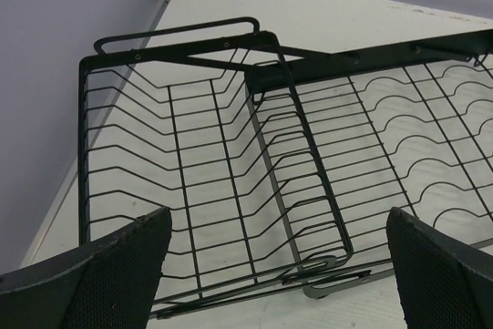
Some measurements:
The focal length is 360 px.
Q1. From the fingertips, how far forward (along the gripper axis) is the dish rack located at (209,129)? Give it in cm.
A1. About 28.0 centimetres.

Q2. Determine if the dish rack is positioned left of the end effector. Yes or no?
A2. Yes.

